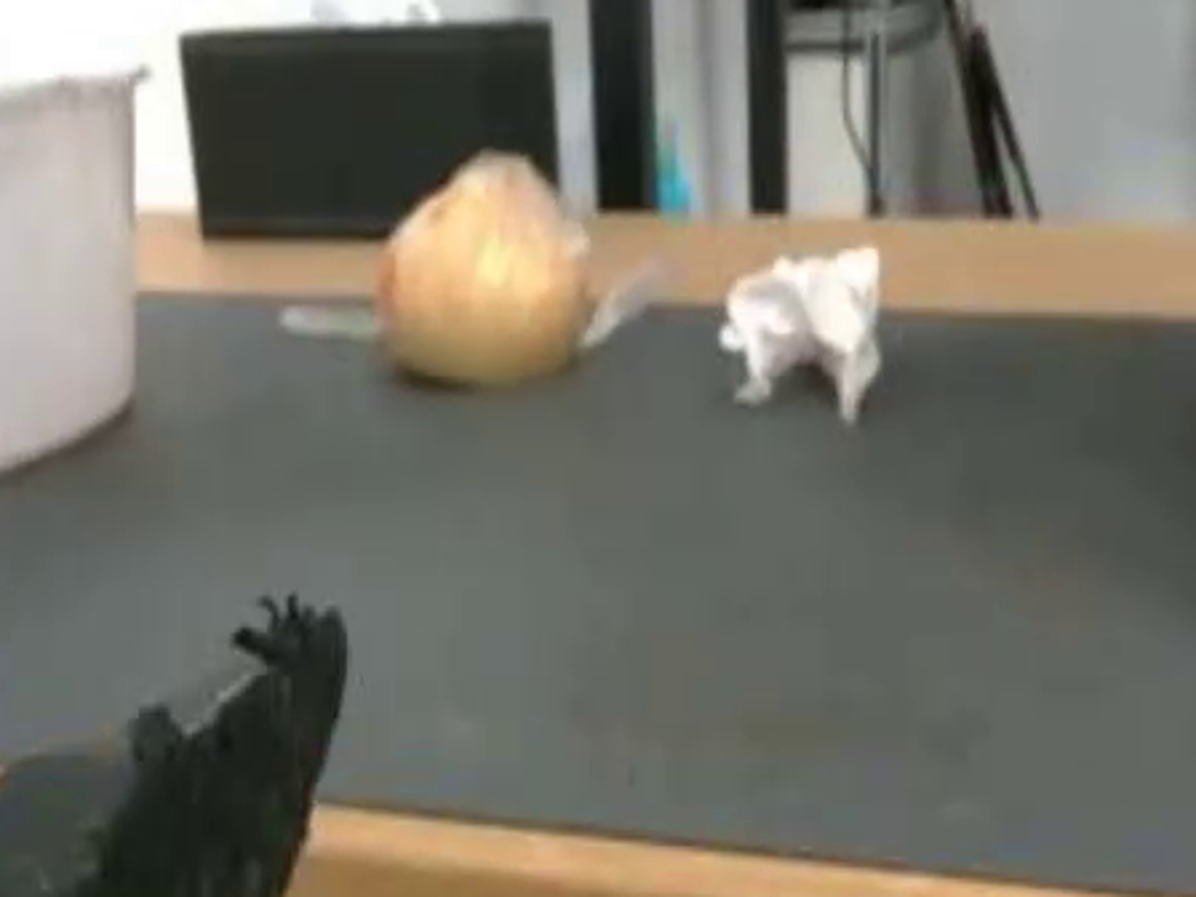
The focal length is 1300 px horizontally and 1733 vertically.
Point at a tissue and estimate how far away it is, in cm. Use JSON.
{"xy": [802, 311], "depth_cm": 47.6}
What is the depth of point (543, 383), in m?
0.506
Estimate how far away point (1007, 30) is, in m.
2.933
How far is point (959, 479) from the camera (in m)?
0.403
